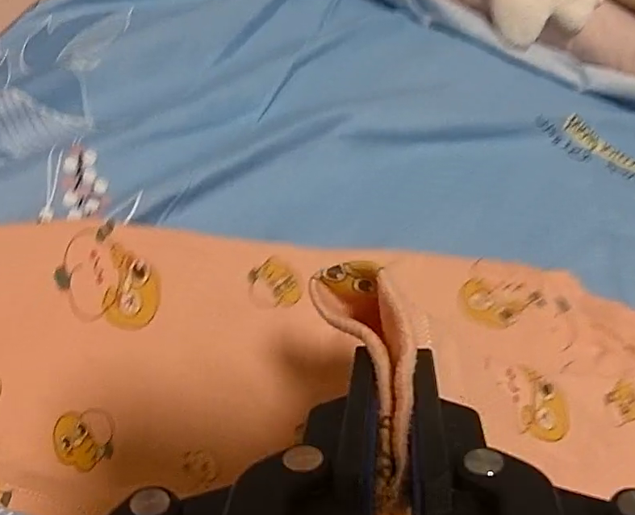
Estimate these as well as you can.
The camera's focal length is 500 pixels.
Which is closer to where the photo was taken from, the spot at (187, 446) or the spot at (306, 82)?
Answer: spot at (187, 446)
I'm wondering how far the garment seen at (76, 342) is from the spot at (593, 280). Report lengths in millimetres. Number only.
Answer: 287
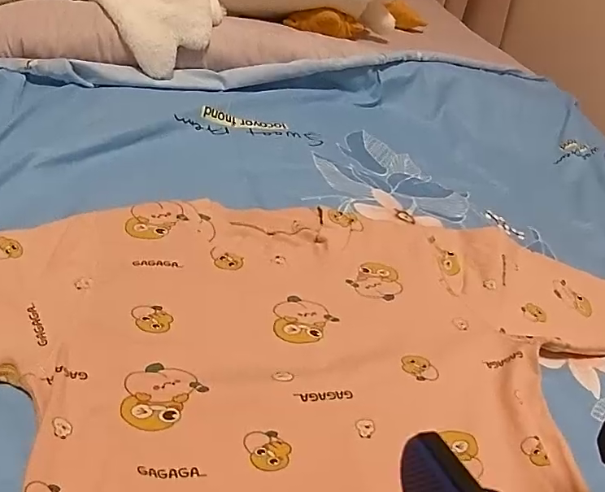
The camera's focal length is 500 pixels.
Which is closer to where the photo was taken from, the orange baby garment seen at (238, 415) or the spot at (254, 190)?
Answer: orange baby garment seen at (238, 415)
I'm wondering how far the blue sheet seen at (51, 154) is from the orange baby garment seen at (238, 415). Report lengths in millimetres. Number only.
Answer: 296
